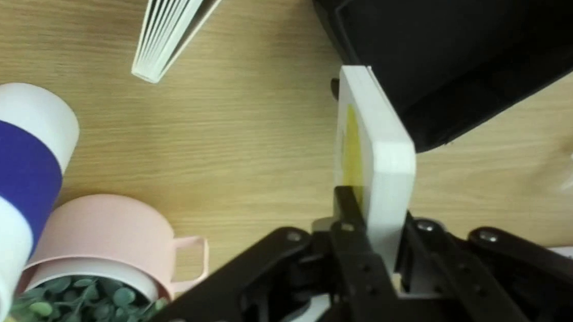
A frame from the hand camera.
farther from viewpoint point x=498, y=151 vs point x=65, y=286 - Point x=498, y=151.
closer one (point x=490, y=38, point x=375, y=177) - Point x=375, y=177.
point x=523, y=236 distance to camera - 18.1 inches.
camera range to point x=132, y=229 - 12.1 inches.
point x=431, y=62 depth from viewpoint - 11.9 inches.
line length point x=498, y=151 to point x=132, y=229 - 13.9 inches.
